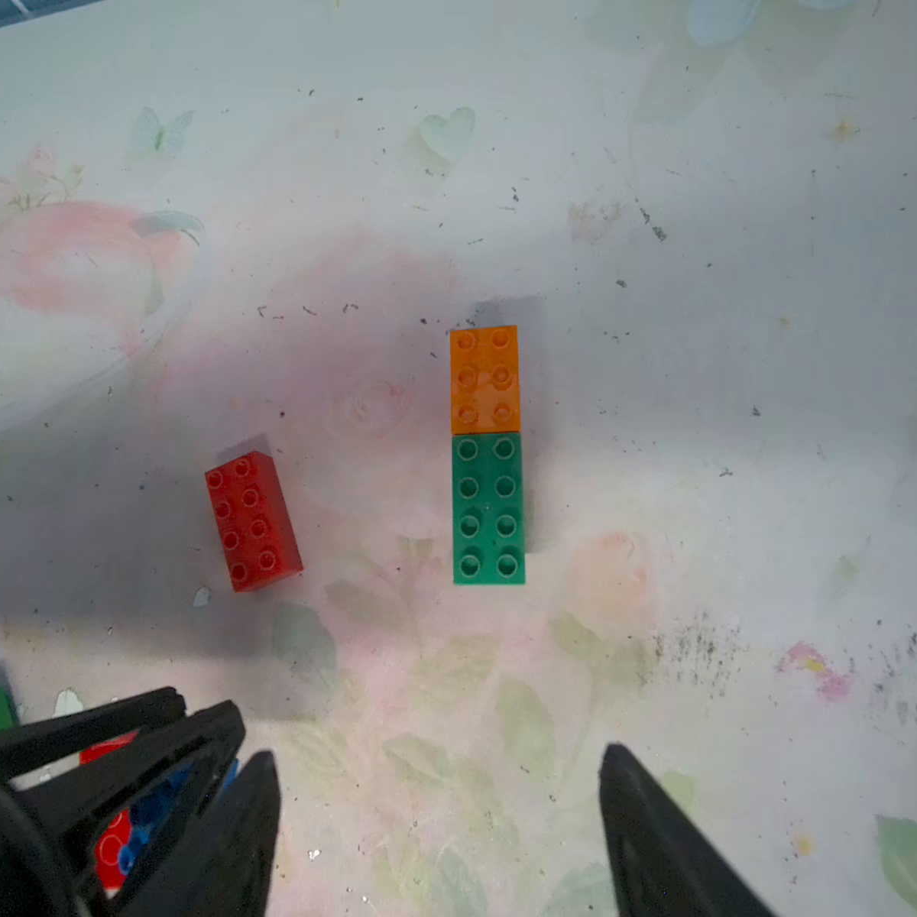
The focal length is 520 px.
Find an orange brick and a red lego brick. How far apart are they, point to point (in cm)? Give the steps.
Orange brick: at (483, 348), depth ~ 24.7 cm
Red lego brick: at (248, 504), depth ~ 27.5 cm
Difference across the image ~ 14.1 cm
Depth difference = 27.5 - 24.7 = 2.8 cm
Straight-line distance = sqrt(difference across the image**2 + depth difference**2) = sqrt(14.1**2 + 2.8**2) = 14.4 cm
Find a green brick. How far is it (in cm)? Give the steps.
Position in the image: (488, 517)
Edge pixels: (452, 510), (522, 508)
Apparent span = sqrt((522 - 452)**2 + (510 - 508)**2) = 70 px
Physical span ~ 3.1 cm
Depth = focal length * physical span / apparent span = 520 * 3.1 / 70 = 23.0 cm
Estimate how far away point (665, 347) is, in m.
0.270
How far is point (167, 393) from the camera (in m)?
0.320
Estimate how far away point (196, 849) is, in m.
0.071
